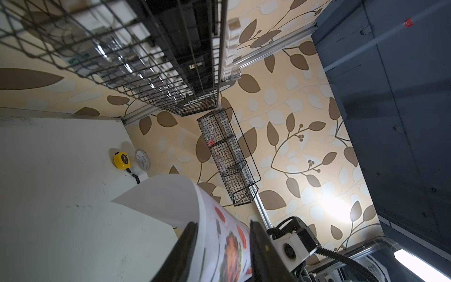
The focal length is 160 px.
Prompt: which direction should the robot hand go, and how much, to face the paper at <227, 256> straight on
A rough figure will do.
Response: 2 mm right; 25 mm down

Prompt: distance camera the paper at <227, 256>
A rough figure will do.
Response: 106 mm

